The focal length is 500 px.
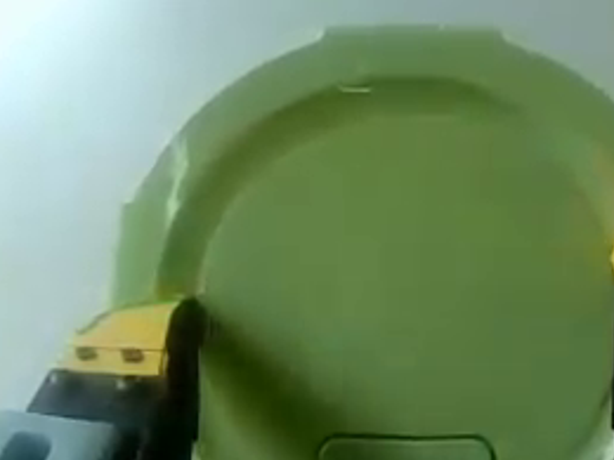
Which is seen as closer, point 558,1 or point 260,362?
point 260,362

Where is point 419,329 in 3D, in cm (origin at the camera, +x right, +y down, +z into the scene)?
(2.7, 2.6, 12.4)

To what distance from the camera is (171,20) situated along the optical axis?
239mm

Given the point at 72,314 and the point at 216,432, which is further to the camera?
the point at 72,314

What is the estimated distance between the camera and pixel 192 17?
0.236m

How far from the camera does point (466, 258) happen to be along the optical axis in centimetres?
12.4

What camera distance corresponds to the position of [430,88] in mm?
131

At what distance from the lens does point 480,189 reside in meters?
0.126

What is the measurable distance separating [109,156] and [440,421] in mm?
188

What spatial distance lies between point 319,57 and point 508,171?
0.204 ft

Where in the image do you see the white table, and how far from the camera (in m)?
(50, 12), 0.258 m

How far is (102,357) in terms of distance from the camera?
0.288 feet

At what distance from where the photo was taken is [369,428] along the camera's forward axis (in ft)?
0.399

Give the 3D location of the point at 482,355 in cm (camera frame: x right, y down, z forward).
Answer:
(4.3, 3.4, 11.9)

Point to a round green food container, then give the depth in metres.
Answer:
(405, 272), 0.127 metres

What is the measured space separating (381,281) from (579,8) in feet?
0.590

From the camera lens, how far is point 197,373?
0.122m

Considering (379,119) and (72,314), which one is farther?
(72,314)

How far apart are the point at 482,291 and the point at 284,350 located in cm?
5.3
